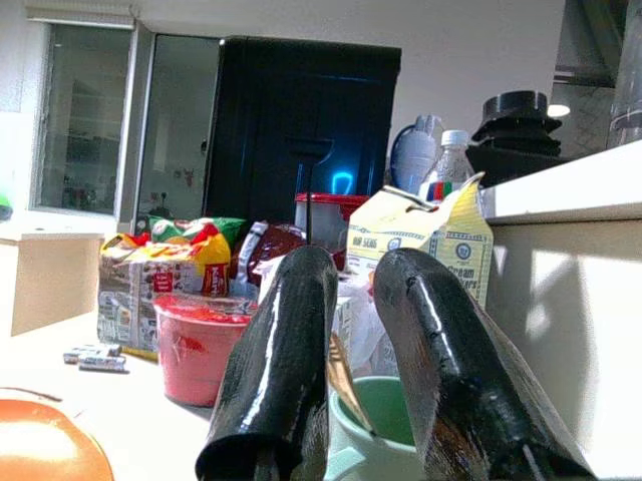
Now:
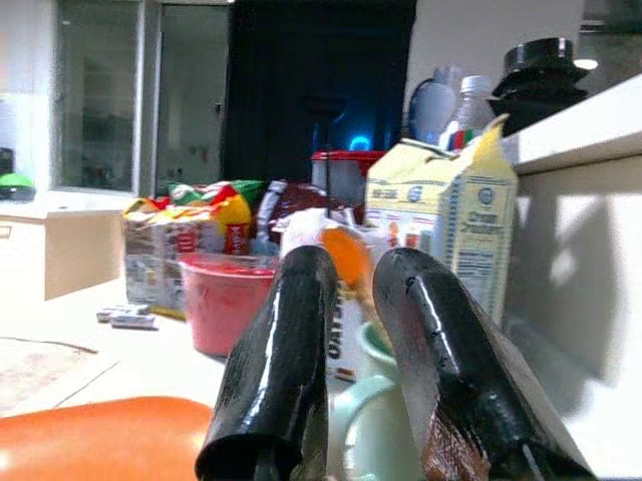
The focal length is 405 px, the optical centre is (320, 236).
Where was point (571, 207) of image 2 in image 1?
[544, 266]
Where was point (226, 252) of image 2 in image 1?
[204, 292]
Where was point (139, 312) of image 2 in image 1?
[110, 353]
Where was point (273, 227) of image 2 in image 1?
[253, 269]
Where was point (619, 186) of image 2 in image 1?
[589, 249]
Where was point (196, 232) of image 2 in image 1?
[173, 272]
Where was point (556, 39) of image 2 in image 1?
[531, 92]
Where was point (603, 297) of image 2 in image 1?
[575, 357]
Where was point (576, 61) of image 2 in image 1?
[550, 110]
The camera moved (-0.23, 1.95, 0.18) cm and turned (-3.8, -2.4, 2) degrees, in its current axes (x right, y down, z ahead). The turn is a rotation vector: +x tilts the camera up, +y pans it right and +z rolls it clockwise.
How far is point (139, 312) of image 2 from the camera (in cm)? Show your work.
Match in image 1: (110, 353)
Lens distortion: small
With the camera's turn undone = (110, 353) rotated by (3.8, 2.4, -2) degrees = (138, 329)
Shift in y = 329 − 312 = 17 px
Pixels from centre = 329 − 236 = 93 px
Depth = (focal length × move down − pixels from centre × move ahead) / shift = (405 × 1.95 − 93 × 0.18) / 17 = (789.75 − 16.74) / 17 = 773.01 / 17 = 45.5 cm
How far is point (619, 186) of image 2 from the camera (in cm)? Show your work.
Match in image 1: (589, 249)
Lens distortion: small
With the camera's turn undone = (589, 249) rotated by (3.8, 2.4, -2) degrees = (614, 212)
Shift in y = 212 − 186 = 26 px
Pixels from centre = 212 − 236 = -24 px
Depth = (focal length × move down − pixels from centre × move ahead) / shift = (405 × 1.95 − (-24) × 0.18) / 26 = (789.75 − (-4.32)) / 26 = 794.07 / 26 = 30.5 cm
